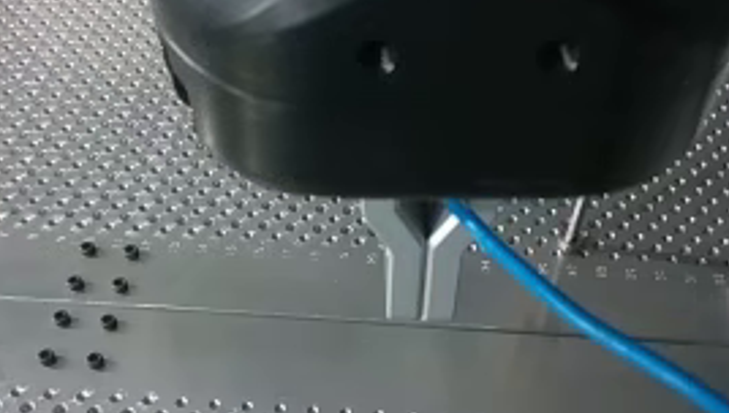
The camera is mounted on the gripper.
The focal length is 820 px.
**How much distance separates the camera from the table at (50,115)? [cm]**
about 67.5 centimetres

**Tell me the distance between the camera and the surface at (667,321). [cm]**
about 54.5 centimetres

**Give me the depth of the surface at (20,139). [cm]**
about 65.3 centimetres

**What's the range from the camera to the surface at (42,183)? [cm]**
about 62.0 centimetres

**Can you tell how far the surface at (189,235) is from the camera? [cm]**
about 58.9 centimetres

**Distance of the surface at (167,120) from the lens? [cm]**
about 67.3 centimetres

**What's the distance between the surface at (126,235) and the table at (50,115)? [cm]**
about 15.4 centimetres

